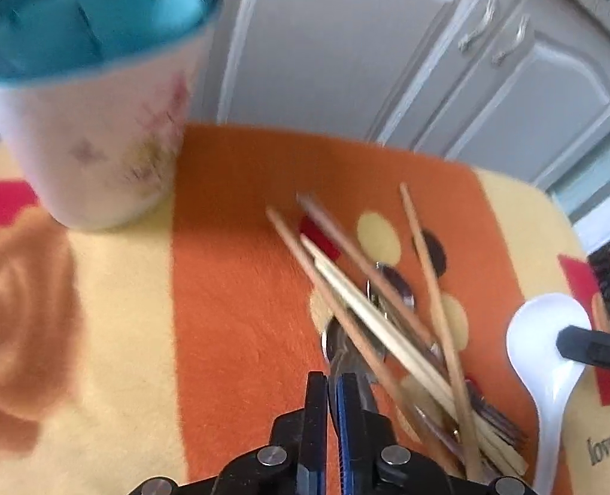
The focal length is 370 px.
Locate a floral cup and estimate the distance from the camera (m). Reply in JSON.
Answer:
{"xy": [94, 86], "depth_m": 0.107}

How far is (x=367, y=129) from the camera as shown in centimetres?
63.0

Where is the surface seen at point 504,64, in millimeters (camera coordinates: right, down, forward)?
(321, -319, 498)

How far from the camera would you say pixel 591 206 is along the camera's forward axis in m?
0.732

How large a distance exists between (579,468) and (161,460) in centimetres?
29.6

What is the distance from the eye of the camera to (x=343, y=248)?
21.5 centimetres

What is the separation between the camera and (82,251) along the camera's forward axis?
182 mm

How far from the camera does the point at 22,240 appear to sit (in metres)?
0.174

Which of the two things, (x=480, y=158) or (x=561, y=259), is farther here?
(x=480, y=158)

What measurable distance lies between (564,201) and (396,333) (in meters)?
0.925

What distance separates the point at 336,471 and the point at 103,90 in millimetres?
195

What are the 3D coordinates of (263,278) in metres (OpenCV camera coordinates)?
(-0.023, 0.017, 0.205)

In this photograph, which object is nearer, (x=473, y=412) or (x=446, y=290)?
(x=473, y=412)

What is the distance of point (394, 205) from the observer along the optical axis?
26.7 cm

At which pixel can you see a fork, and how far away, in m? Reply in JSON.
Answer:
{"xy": [495, 427], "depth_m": 0.182}

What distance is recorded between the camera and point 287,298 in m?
0.202

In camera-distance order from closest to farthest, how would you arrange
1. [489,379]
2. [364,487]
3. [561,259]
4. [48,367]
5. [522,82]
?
1. [364,487]
2. [48,367]
3. [489,379]
4. [561,259]
5. [522,82]

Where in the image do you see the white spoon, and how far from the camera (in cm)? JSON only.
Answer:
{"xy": [543, 337], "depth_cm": 16.8}

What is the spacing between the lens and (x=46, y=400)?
0.445 feet

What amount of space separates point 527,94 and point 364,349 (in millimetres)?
626
